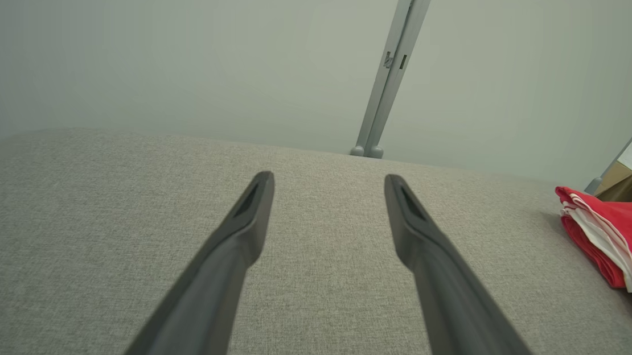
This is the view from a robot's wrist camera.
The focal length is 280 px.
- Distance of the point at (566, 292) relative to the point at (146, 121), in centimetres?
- around 71.6 cm
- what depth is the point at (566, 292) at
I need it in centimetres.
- around 26.8 cm
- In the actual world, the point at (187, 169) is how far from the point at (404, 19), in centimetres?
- around 54.8 cm
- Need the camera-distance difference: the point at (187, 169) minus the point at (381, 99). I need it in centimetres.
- around -37.8 cm
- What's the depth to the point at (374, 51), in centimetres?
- around 61.9 cm
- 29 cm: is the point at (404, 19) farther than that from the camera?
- yep
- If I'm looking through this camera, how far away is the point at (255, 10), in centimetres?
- around 51.2 cm
